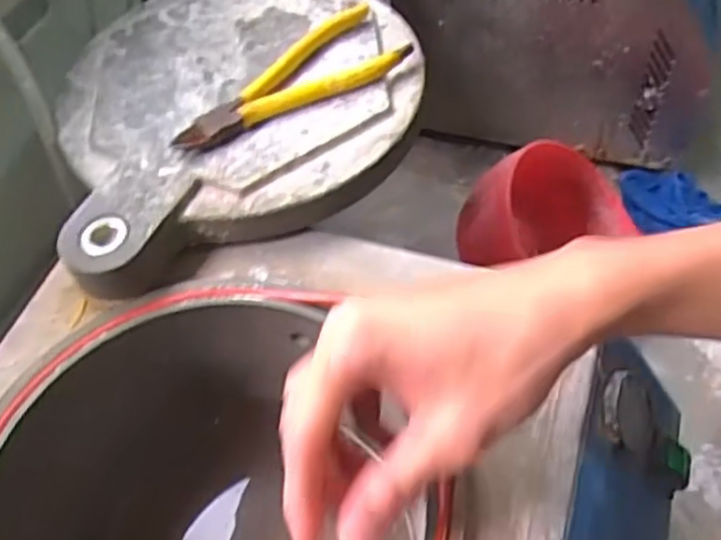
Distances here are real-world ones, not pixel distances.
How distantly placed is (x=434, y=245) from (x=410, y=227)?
28mm

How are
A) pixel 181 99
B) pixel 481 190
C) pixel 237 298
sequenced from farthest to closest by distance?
pixel 481 190
pixel 181 99
pixel 237 298

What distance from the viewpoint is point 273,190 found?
1.293 feet

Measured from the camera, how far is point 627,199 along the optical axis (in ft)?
2.106

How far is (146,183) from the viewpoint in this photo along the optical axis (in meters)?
0.397

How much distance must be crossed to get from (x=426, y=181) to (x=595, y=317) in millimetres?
451

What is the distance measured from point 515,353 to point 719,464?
387 millimetres

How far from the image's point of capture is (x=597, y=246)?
0.889ft

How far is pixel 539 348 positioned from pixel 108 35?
14.35 inches

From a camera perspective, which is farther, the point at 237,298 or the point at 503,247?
the point at 503,247

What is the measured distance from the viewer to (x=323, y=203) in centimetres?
40.0

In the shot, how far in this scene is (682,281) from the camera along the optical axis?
10.07 inches

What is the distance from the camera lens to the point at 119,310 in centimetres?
38.3

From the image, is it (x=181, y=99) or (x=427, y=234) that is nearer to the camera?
(x=181, y=99)

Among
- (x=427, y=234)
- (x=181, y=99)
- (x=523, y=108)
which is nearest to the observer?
(x=181, y=99)

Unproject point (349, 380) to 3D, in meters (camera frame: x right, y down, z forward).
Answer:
(-0.004, 0.040, 0.262)

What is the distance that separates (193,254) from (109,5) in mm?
330

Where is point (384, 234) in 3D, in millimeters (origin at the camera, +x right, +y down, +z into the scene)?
(23, -34, 692)

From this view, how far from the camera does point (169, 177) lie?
399 millimetres

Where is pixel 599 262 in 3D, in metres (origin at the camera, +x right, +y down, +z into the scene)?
(0.088, -0.003, 0.262)

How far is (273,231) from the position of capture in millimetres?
404

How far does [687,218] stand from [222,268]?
443 mm

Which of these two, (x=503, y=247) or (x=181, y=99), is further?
(x=503, y=247)
